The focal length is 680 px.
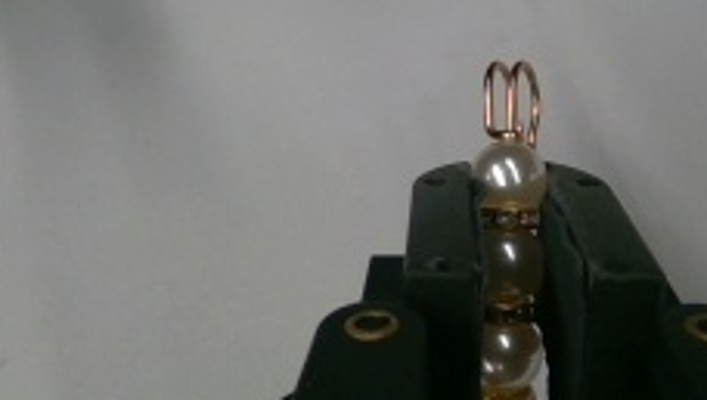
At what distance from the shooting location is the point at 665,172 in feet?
0.453

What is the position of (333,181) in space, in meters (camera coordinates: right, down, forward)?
(-0.004, -0.005, 0.160)

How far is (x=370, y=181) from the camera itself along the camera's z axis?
0.158 metres

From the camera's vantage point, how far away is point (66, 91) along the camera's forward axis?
0.190m

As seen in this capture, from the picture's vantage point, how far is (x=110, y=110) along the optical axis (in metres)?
0.184

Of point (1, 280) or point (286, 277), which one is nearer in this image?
point (286, 277)

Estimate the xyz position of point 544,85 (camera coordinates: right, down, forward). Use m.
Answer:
(0.044, -0.027, 0.152)

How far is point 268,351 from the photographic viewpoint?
0.154m

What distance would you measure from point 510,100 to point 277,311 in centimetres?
8.3

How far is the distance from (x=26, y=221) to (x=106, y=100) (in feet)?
0.119

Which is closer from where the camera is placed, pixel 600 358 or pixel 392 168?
pixel 600 358

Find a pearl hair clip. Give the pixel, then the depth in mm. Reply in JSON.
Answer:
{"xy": [510, 262], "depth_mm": 88}

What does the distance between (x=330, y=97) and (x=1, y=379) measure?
0.102 meters

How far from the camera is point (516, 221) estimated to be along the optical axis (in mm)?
90

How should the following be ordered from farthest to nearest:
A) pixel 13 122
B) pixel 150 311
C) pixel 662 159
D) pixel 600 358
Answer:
pixel 13 122, pixel 150 311, pixel 662 159, pixel 600 358

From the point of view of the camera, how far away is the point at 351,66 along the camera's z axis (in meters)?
0.167

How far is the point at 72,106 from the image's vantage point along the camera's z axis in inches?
7.40

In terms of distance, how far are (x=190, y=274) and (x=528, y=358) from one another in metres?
0.099
